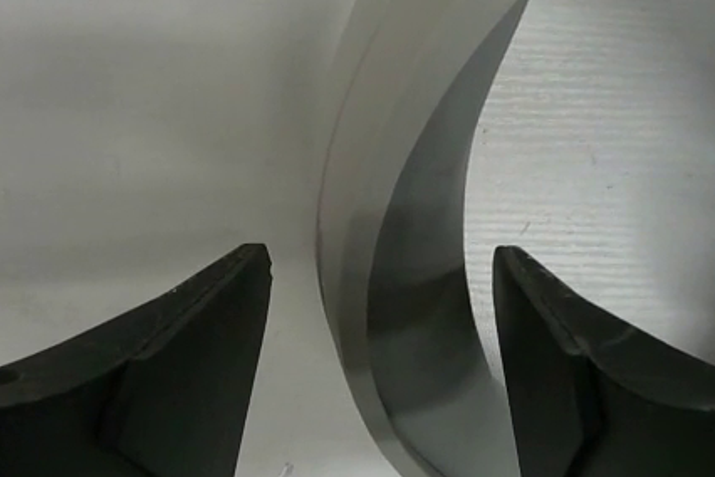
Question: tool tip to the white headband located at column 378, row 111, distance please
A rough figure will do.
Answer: 5 cm

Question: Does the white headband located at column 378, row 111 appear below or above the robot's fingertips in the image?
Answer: above

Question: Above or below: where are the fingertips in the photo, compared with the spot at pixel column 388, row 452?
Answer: above

